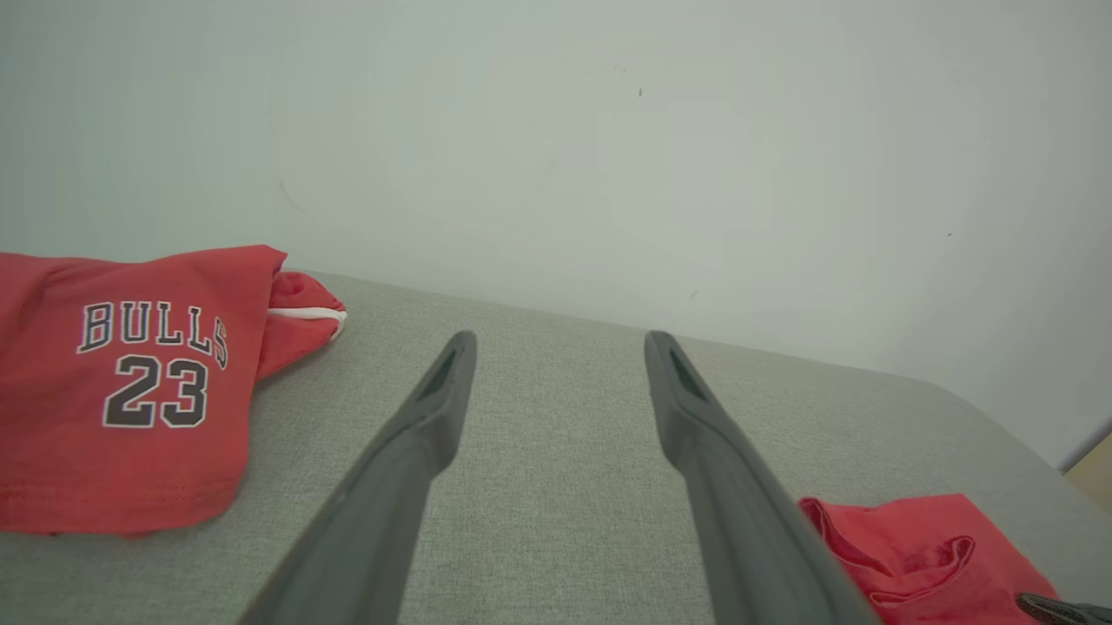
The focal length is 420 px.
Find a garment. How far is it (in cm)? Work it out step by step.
Pixel: (141, 341)
Opposite edges: (173, 256), (173, 527)
Span in pixels = 527 − 256 = 271 px
Real span ≈ 12.2 cm
Depth = focal length × real span ÷ span in pixels = 420 × 12.2 ÷ 271 = 18.9 cm
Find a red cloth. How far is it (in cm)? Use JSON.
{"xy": [936, 567], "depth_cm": 22.4}
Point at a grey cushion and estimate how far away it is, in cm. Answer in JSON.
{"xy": [558, 541], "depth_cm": 22.0}
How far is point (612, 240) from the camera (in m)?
0.581
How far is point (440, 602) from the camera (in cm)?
18.5
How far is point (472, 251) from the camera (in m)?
0.568
